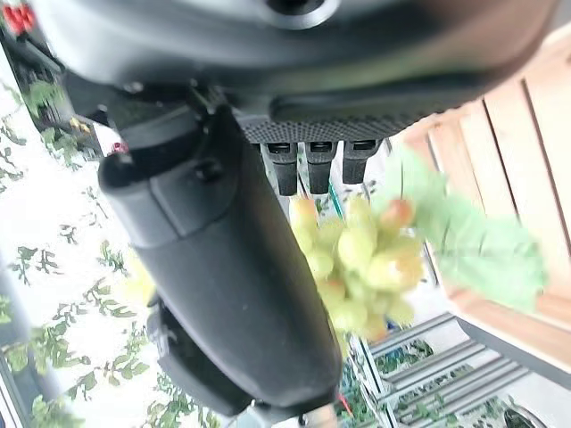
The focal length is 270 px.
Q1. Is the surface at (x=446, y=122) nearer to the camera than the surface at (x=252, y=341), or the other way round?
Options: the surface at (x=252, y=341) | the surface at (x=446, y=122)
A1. the surface at (x=252, y=341)

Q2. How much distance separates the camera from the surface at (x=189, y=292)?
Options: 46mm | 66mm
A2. 66mm

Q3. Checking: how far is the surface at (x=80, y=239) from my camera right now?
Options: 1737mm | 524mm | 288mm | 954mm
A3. 954mm

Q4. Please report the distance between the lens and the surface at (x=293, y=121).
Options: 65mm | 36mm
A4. 65mm

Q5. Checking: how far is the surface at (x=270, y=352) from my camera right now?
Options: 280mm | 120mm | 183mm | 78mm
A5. 78mm

